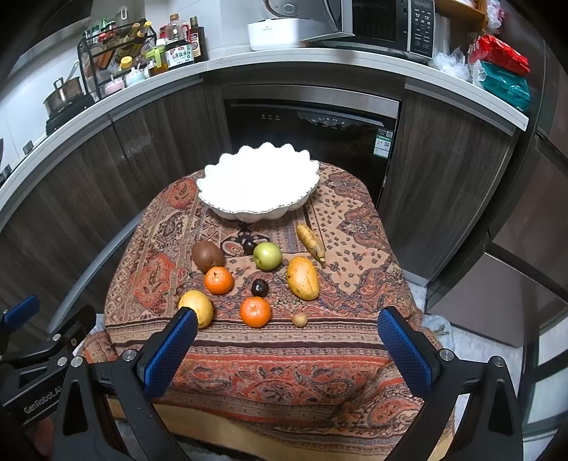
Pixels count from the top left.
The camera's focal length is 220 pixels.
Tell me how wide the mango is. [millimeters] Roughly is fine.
49 mm
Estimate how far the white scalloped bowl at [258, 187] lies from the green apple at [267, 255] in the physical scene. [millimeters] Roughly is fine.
239 mm
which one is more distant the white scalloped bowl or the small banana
the white scalloped bowl
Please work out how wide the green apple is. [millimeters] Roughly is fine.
49 mm
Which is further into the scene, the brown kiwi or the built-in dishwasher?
the built-in dishwasher
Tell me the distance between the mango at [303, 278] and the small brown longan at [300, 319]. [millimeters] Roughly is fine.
64 mm
